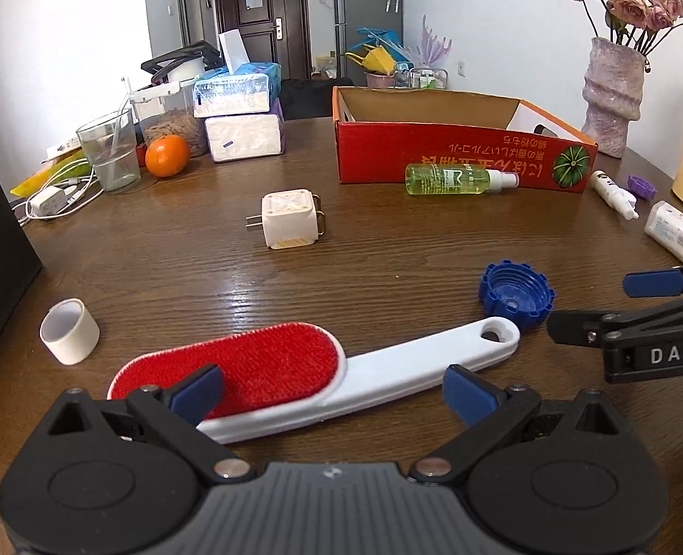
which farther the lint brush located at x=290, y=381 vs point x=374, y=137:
Point x=374, y=137
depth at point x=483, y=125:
20.6 inches
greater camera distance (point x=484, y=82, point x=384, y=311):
Point x=484, y=82
